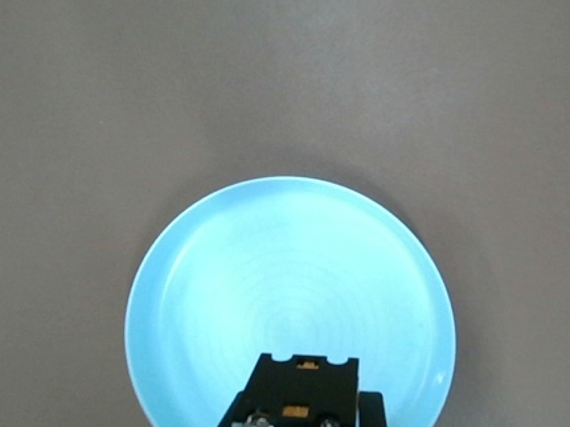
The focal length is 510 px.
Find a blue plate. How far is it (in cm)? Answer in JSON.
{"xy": [283, 266], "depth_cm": 29.8}
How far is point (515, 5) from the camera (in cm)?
28.1
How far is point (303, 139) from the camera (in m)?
0.294
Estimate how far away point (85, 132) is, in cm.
30.1
